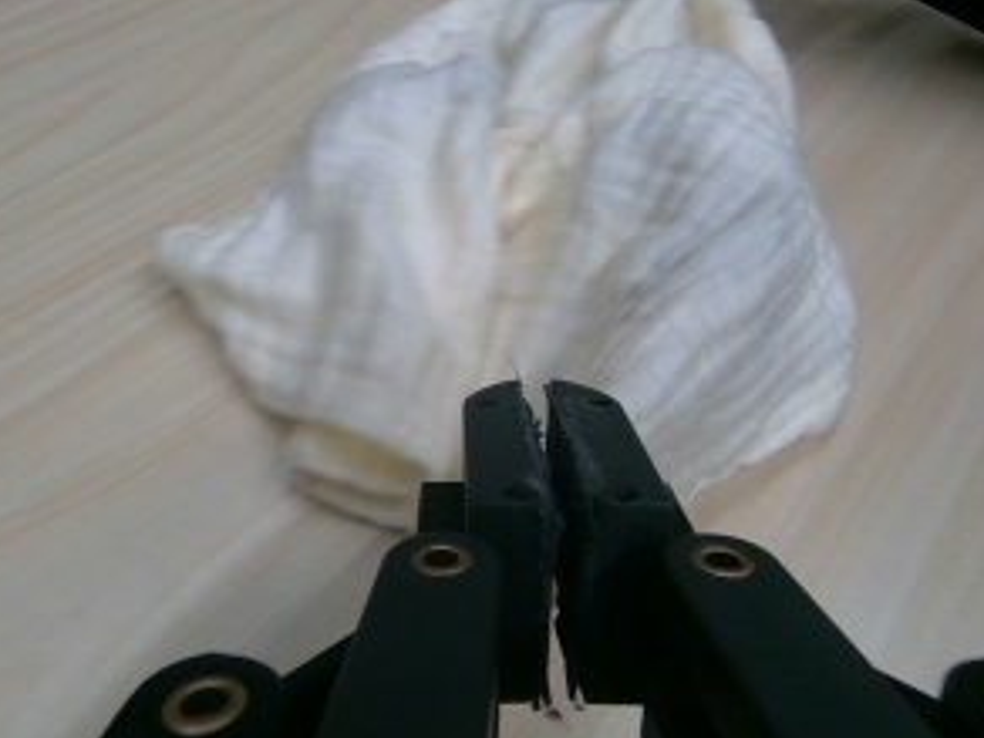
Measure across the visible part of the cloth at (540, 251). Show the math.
True size ≈ 16.9 cm
Edges: (171, 283), (826, 228)
Size in the image = √((826 - 171)² + (283 - 228)²) = 657 px
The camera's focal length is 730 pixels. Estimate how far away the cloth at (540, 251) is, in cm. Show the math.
Distance = focal length · true size / size in the image = 730 · 16.9 / 657 = 18.8 cm
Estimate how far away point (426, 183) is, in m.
0.183
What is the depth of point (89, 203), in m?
0.208
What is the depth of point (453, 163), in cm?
18.5
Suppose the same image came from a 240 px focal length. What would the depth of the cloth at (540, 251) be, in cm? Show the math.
Distance = focal length · true size / size in the image = 240 · 16.9 / 657 = 6.2 cm
